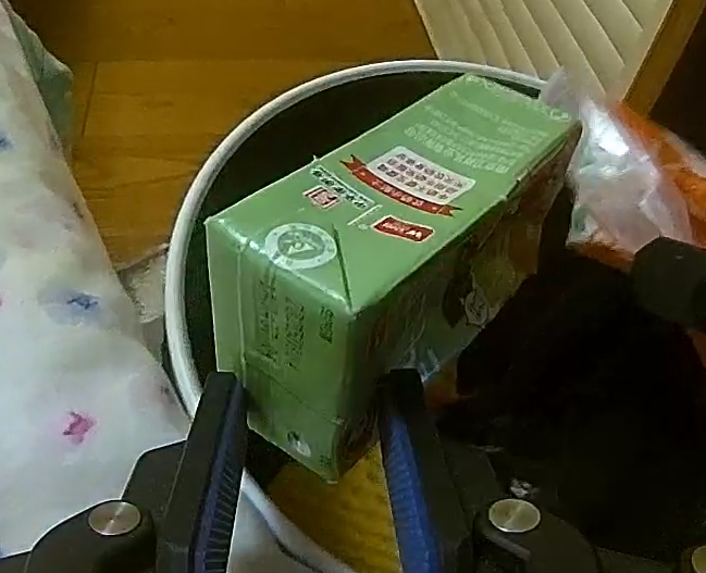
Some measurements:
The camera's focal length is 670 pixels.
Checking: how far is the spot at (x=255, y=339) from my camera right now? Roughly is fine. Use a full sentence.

Looking through the camera, the spot at (x=255, y=339) is about 11 centimetres away.

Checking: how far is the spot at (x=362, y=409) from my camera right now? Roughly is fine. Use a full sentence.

Looking through the camera, the spot at (x=362, y=409) is about 11 centimetres away.

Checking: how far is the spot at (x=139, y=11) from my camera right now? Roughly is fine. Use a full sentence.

Looking through the camera, the spot at (x=139, y=11) is about 96 centimetres away.

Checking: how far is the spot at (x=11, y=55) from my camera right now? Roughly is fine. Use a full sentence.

Looking through the camera, the spot at (x=11, y=55) is about 22 centimetres away.

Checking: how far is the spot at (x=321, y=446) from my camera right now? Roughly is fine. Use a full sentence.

Looking through the camera, the spot at (x=321, y=446) is about 11 centimetres away.

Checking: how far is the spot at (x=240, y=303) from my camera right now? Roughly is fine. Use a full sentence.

Looking through the camera, the spot at (x=240, y=303) is about 10 centimetres away.

